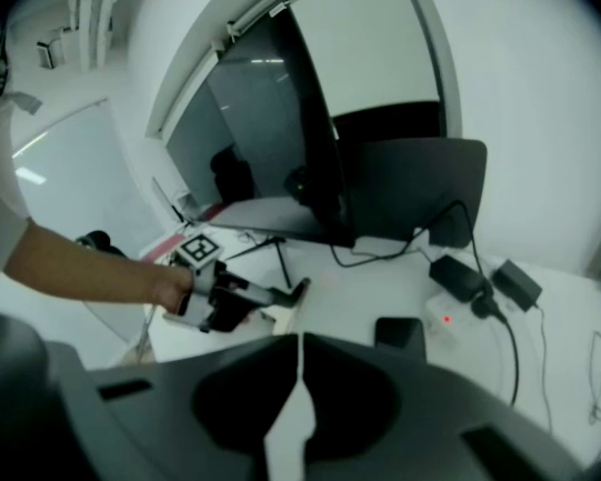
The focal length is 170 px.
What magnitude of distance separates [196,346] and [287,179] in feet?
1.30

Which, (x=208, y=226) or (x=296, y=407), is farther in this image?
(x=208, y=226)

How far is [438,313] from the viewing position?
0.668ft

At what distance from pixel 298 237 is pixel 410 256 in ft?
0.89

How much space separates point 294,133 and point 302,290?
0.28m

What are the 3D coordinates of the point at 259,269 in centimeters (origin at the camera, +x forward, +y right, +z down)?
(48.3, -12.2, 8.5)

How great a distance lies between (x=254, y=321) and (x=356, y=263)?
26.2 centimetres

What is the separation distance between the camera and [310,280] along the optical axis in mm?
382

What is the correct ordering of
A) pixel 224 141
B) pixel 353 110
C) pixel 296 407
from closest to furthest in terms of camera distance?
1. pixel 296 407
2. pixel 224 141
3. pixel 353 110

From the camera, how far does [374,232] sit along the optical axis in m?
0.45

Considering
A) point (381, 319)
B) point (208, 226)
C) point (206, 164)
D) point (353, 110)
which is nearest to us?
point (381, 319)

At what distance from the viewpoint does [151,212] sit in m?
1.43

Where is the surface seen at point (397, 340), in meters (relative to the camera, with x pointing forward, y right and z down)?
(0.211, 0.150, 0.152)

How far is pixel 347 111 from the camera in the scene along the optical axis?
520 millimetres

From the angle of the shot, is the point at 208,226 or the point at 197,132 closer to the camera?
the point at 197,132

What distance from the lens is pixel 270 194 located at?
0.32 m

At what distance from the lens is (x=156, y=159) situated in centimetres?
137.8

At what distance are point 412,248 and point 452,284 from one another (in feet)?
0.56

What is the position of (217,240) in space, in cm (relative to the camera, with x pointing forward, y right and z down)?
(79.8, -42.1, -0.4)

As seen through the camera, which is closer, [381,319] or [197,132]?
[381,319]

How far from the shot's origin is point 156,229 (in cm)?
148.3

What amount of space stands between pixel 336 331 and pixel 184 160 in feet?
2.04

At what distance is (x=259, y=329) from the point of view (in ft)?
1.00
